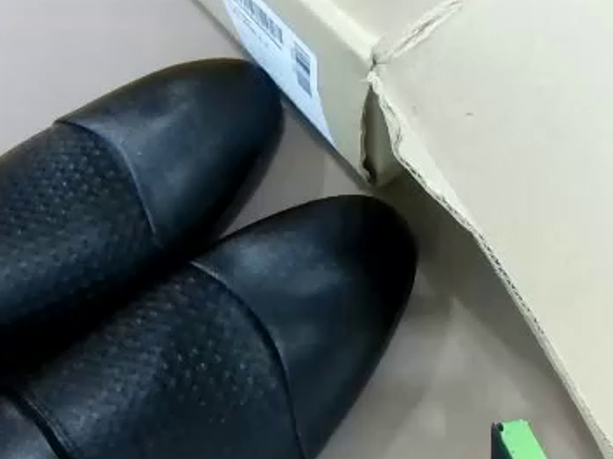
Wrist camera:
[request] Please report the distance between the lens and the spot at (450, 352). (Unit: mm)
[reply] 238
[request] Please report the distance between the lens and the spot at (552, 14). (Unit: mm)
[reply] 147
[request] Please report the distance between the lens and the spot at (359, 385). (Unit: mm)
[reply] 222
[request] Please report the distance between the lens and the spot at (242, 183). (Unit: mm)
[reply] 244
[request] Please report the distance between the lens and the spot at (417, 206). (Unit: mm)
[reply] 251
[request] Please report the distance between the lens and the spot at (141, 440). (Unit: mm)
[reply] 186
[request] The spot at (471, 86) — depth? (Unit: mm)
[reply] 146
